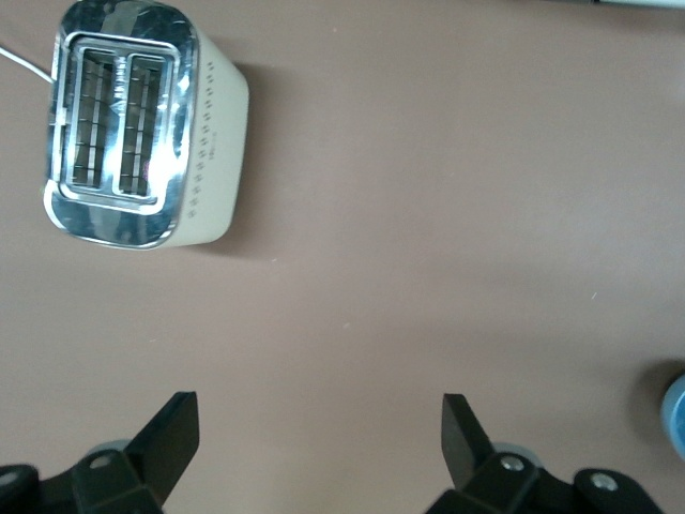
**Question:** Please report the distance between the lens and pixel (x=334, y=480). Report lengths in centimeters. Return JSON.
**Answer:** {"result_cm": 62.1}

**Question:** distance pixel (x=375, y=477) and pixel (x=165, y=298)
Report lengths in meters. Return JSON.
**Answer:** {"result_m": 0.412}

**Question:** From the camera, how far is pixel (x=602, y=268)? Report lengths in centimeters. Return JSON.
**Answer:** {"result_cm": 56.1}

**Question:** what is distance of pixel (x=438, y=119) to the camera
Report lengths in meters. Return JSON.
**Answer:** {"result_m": 0.564}

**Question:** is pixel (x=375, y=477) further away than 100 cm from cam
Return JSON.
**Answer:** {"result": false}

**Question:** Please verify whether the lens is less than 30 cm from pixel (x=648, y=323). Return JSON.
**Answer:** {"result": false}

